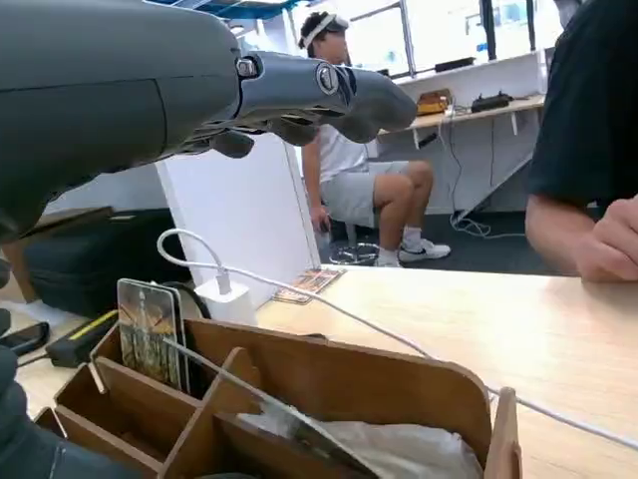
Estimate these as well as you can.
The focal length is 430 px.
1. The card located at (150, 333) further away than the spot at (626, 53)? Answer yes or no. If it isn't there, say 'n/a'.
no
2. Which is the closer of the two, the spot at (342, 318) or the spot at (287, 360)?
the spot at (287, 360)
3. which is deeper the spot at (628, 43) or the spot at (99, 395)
the spot at (628, 43)
